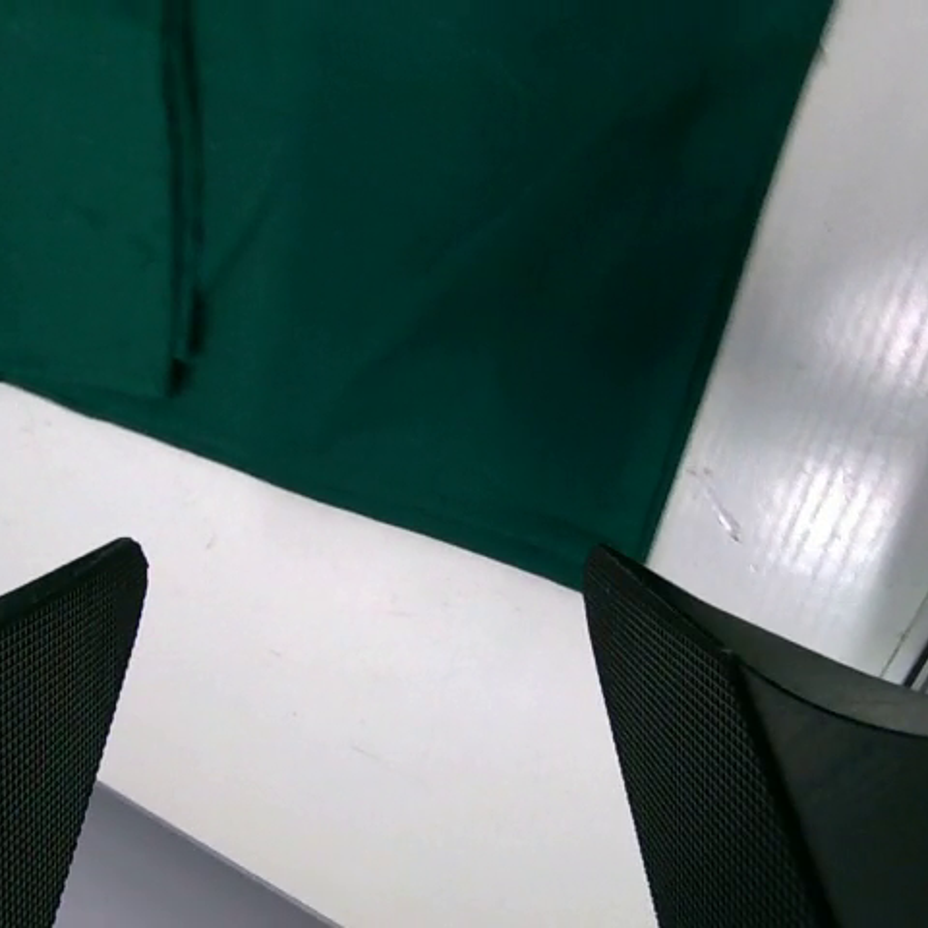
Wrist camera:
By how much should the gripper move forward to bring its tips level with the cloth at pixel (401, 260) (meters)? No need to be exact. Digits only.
0.13
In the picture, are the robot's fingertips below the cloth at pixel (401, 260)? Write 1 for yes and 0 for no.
1
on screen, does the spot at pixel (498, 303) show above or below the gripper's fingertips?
above
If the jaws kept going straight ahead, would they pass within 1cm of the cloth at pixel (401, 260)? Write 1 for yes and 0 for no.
0
